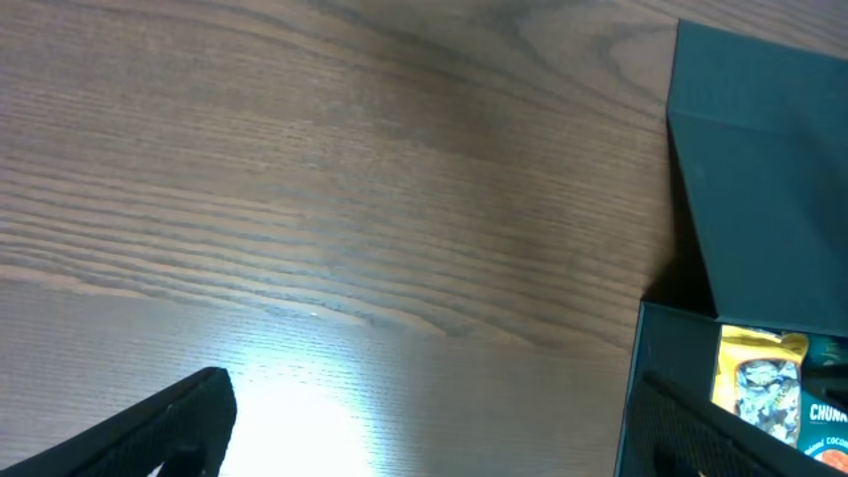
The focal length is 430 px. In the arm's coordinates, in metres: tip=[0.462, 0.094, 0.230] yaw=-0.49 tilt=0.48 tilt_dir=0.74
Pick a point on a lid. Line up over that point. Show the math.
Lid: pixel (758, 97)
Going straight down, the gripper lands at: (371, 282)
Offset right in the picture ≈ 0.339 m
Offset up in the picture ≈ 0.163 m
Picture right, in the arm's axes = (cos(yaw), sin(yaw)) = (cos(-0.49), sin(-0.49)) = (0.882, -0.471)
Picture up, in the arm's axes = (-sin(yaw), cos(yaw)) = (0.471, 0.882)
Move = offset right * picture right + offset up * picture up = 0.339 * (0.882, -0.471) + 0.163 * (0.471, 0.882) = (0.376, -0.016) m
Target = tip + move = (0.462, 0.094) + (0.376, -0.016) = (0.838, 0.078) m
Length of the move = sqrt(0.376^2 + (-0.016)^2) = 0.376 m
Already lined up (within 0.02 m)? 0.376 >= 0.02, so no
